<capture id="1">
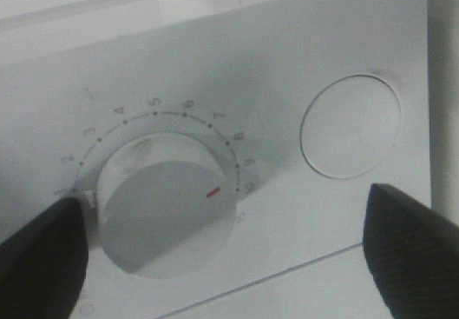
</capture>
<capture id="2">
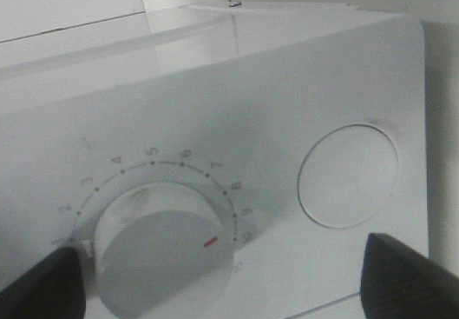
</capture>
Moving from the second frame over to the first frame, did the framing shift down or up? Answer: down
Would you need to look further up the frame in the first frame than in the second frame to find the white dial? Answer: yes
